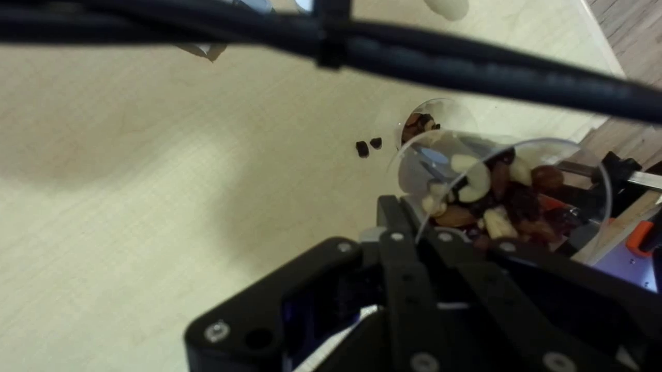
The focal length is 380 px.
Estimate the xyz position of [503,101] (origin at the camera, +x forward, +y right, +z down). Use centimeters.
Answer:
(49.1, 21.9, -11.0)

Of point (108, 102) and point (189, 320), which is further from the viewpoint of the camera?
point (189, 320)

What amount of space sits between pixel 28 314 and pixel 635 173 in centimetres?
76.8

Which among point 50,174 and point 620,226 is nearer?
point 50,174

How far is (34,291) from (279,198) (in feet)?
0.97

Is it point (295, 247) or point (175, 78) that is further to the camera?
point (295, 247)

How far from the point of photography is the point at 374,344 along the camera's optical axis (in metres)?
0.08

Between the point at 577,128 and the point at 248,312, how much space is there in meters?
0.56

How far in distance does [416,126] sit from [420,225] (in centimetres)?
33.9

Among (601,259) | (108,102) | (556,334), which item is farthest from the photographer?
(601,259)

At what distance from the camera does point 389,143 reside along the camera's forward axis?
1.535ft

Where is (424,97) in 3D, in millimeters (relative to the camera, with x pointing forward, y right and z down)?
(465, 112, -109)

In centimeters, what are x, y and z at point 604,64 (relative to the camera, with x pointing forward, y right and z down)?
(50.4, 35.9, -16.2)

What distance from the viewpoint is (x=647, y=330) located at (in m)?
0.09

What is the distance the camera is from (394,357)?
7.0cm

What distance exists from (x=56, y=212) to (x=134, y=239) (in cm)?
8.6

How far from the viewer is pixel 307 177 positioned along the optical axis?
0.46m

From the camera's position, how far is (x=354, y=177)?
0.47 metres

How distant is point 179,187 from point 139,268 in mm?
108

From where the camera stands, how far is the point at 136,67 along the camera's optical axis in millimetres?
410

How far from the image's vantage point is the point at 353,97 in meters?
0.45

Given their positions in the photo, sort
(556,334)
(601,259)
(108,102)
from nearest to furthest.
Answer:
1. (556,334)
2. (108,102)
3. (601,259)

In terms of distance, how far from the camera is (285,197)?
1.511 ft
